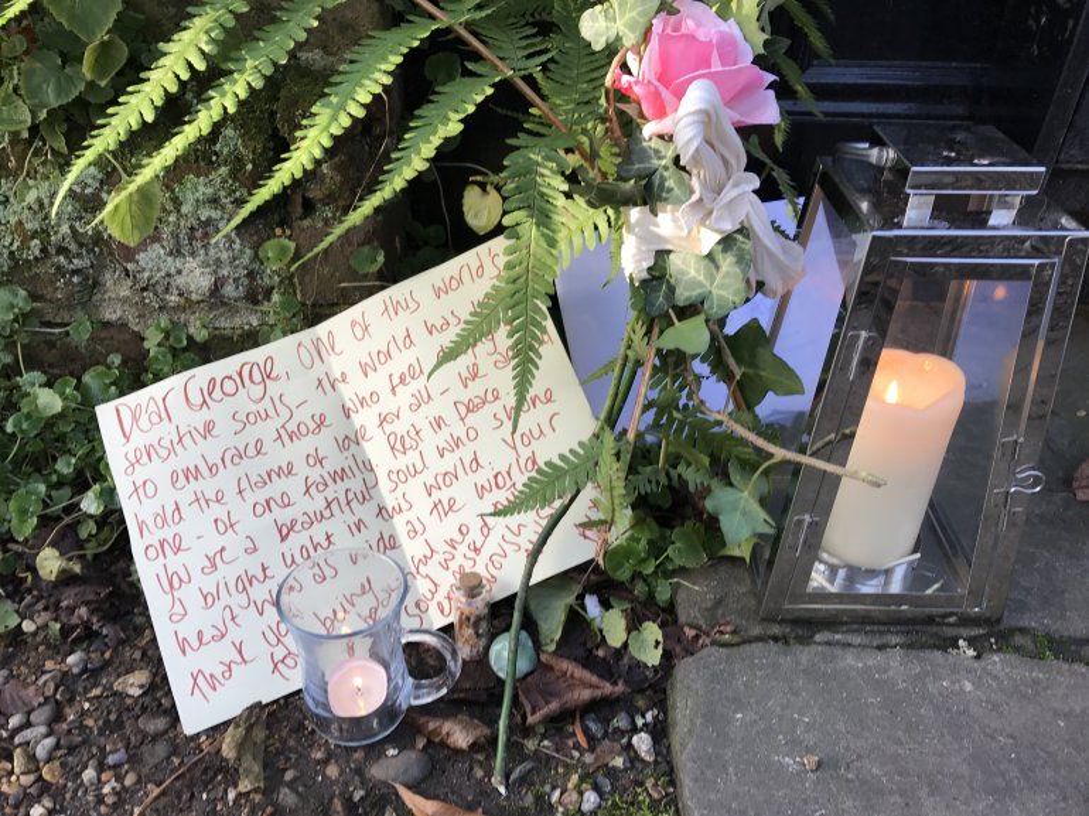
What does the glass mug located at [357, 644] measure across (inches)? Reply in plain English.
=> About 4.2 inches, judging by the image.
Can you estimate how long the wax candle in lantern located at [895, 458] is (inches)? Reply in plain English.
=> I'd put the wax candle in lantern located at [895, 458] at 4.9 inches.
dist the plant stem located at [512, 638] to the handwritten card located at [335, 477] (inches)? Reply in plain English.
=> Around 6.2 inches.
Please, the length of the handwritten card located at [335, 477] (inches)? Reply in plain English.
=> About 11.7 inches, I think.
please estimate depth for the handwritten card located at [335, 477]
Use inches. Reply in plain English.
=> The depth is 34.2 inches.
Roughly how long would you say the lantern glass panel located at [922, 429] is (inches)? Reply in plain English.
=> 7.3 inches.
